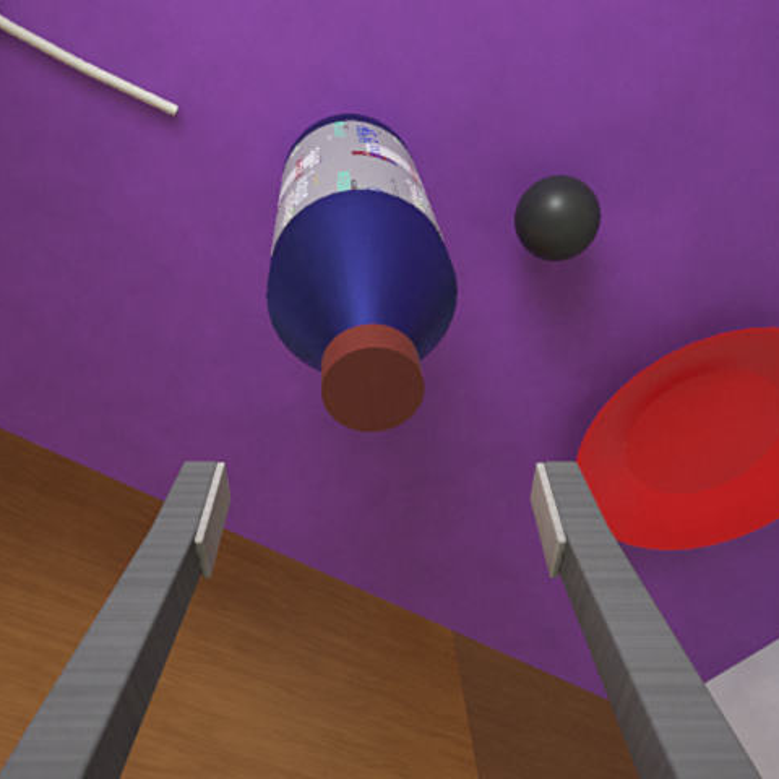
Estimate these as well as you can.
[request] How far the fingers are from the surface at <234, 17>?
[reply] approximately 23.9cm
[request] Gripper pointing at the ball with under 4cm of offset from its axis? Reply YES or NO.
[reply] NO
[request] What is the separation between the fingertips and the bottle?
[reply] approximately 7.4cm
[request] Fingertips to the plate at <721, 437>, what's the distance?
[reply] approximately 37.6cm
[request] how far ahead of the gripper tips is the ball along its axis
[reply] approximately 18.7cm
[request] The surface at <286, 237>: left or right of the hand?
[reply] left
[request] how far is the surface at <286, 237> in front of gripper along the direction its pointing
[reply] approximately 9.4cm
